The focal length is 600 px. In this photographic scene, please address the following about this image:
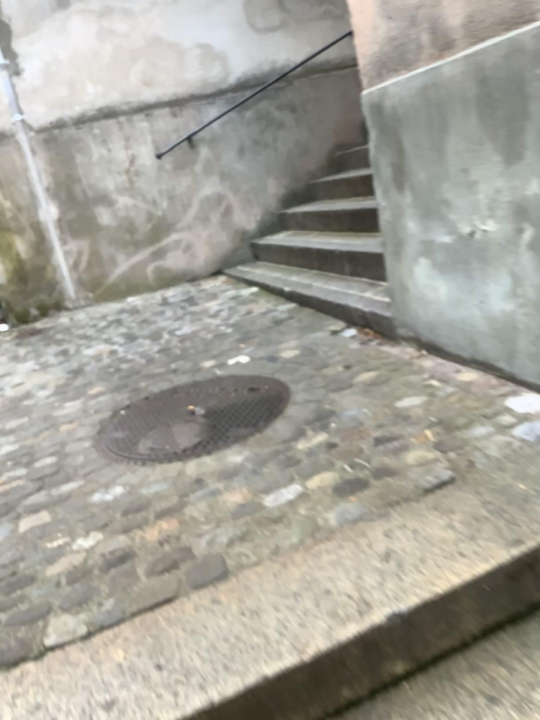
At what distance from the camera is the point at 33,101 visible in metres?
4.42

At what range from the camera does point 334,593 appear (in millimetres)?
1194

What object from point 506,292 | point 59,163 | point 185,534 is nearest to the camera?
point 185,534

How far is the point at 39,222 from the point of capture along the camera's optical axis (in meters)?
4.48

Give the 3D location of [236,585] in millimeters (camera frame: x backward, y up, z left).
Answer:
(-1265, -487, 68)

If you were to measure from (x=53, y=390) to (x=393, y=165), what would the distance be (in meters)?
1.81

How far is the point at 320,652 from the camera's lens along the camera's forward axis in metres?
1.10

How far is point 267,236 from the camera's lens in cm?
463

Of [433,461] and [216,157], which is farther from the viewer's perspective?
[216,157]

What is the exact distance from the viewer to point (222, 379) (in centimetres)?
251

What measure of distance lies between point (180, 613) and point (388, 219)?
1.58 metres

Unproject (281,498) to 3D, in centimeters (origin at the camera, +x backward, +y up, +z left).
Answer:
(-155, -37, -3)

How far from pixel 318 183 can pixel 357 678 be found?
415 cm

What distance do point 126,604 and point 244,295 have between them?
2767 mm

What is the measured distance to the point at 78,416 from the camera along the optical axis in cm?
244

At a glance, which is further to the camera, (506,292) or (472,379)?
(472,379)

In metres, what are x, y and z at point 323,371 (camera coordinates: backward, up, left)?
(-2.35, -0.07, -0.21)

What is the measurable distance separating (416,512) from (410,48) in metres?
1.41

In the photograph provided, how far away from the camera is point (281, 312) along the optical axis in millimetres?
3318

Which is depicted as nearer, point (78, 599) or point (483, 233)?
point (78, 599)

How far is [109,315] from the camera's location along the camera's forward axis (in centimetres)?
418

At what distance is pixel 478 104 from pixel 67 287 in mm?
3593

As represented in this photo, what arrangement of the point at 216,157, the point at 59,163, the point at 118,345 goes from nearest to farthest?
the point at 118,345 < the point at 59,163 < the point at 216,157
